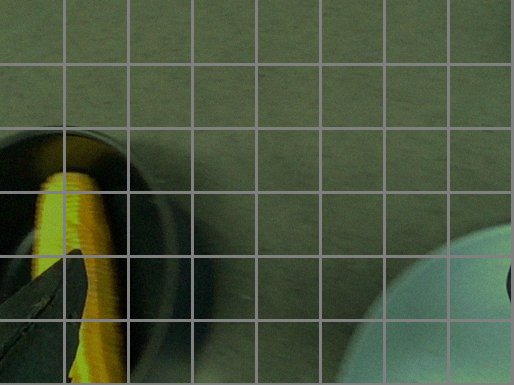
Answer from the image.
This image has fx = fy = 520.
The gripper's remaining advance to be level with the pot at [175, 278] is 10.1cm.
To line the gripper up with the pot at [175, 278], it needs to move 4.0cm to the left.
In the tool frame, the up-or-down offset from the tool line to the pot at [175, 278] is 10.3cm down.
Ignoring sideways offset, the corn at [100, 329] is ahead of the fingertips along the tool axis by 12.1cm.
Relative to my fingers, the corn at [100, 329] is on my left.
